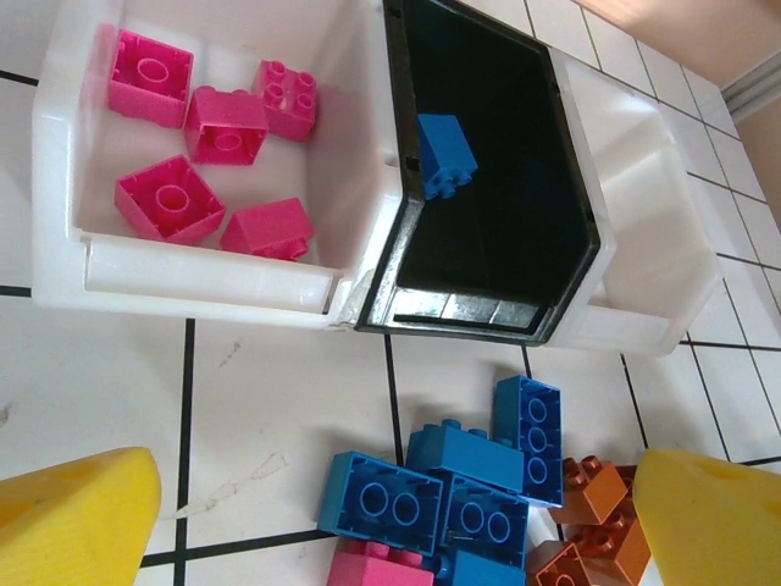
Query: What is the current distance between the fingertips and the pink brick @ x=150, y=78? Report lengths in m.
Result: Estimated at 0.220 m.
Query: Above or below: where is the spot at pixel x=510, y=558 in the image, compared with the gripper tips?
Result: In the image, the spot at pixel x=510, y=558 is below the gripper tips.
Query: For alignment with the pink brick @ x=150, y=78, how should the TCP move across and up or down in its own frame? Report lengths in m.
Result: The in-plane displacement from the gripper axis to the pink brick @ x=150, y=78 amounts to 0.114 m to the left and 0.064 m up.
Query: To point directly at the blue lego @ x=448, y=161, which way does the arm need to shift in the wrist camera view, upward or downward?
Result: Shift up, then it points at the blue lego @ x=448, y=161.
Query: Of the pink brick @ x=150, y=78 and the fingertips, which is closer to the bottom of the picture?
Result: The fingertips are closer to the bottom edge than the pink brick @ x=150, y=78.
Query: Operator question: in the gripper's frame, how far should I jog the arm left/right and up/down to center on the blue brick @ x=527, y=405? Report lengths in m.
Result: The alignment correction needed for the blue brick @ x=527, y=405 in the gripper frame is 0.074 m to the right and 0.099 m down.
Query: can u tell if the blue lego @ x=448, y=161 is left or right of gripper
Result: right
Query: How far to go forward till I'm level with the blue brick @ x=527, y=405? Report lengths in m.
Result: Estimated 0.141 m.
